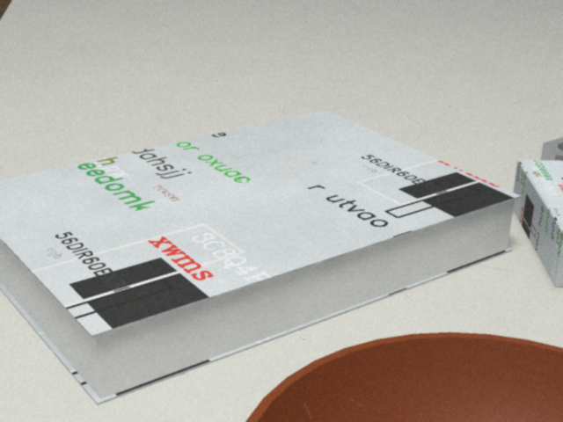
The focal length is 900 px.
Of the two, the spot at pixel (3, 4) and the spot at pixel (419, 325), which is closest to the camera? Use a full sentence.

In this photo, of the spot at pixel (3, 4) and the spot at pixel (419, 325), the one closer to the camera is the spot at pixel (419, 325).

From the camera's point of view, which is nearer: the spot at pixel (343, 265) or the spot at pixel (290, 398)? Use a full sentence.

The spot at pixel (343, 265) and the spot at pixel (290, 398) differ in depth, and the closer of them is the spot at pixel (290, 398).

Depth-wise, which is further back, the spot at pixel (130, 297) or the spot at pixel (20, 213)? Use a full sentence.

Comparing the spot at pixel (130, 297) with the spot at pixel (20, 213), the object at greater depth is the spot at pixel (20, 213).

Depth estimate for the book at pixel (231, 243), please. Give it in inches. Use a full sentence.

Seen from the camera, the book at pixel (231, 243) lies at a depth of 15 inches.

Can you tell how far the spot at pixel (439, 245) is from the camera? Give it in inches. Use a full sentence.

The camera is separated from the spot at pixel (439, 245) by 16 inches.

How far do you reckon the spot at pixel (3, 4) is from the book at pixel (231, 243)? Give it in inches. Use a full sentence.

The distance separating the spot at pixel (3, 4) and the book at pixel (231, 243) is roughly 86 inches.

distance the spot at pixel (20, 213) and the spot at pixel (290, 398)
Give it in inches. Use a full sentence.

The distance of the spot at pixel (20, 213) from the spot at pixel (290, 398) is about 7 inches.

